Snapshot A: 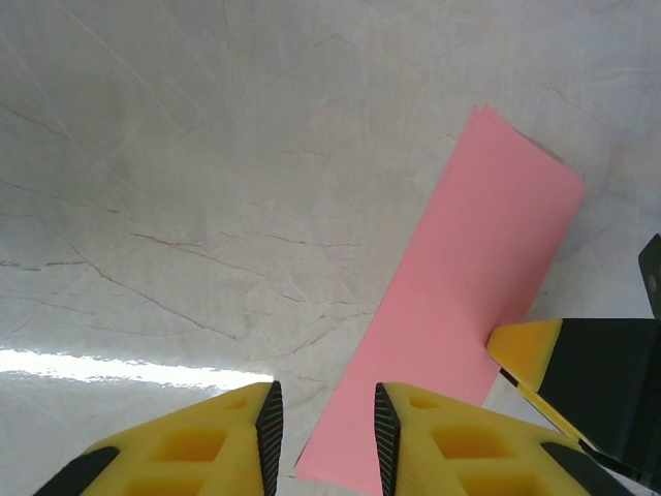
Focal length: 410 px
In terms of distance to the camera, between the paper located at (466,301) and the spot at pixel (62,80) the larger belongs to the paper located at (466,301).
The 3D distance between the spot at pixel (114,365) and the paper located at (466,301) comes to 172 mm.
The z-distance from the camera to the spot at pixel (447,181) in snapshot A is 192 mm.
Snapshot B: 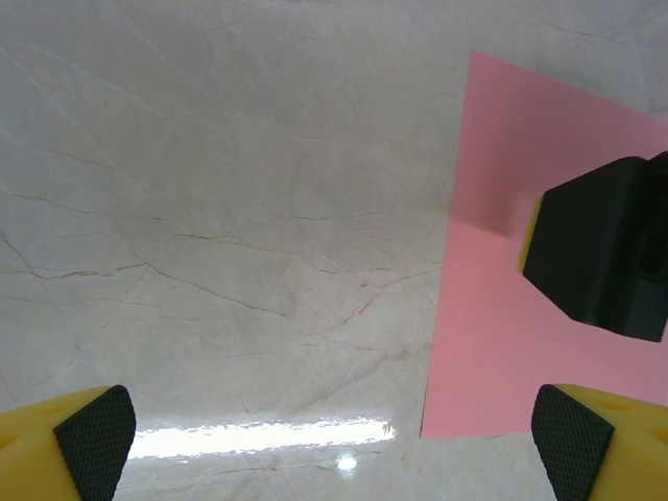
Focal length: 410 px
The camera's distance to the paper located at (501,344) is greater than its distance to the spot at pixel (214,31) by 62 mm.
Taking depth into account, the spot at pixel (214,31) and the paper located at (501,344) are 203 mm apart.
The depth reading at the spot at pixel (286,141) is 171 mm.
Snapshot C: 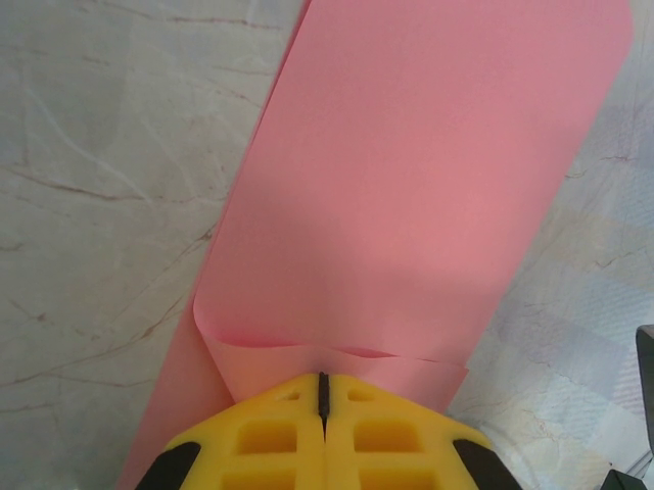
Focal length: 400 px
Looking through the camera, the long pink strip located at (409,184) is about 90 mm away.
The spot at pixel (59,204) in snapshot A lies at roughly 115 mm from the camera.
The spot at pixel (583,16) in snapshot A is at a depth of 212 mm.
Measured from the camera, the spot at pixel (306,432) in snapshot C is 66 mm away.
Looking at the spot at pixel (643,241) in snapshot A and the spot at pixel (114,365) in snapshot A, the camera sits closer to the spot at pixel (114,365) in snapshot A.
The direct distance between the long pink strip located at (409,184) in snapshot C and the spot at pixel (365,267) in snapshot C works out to 21 mm.
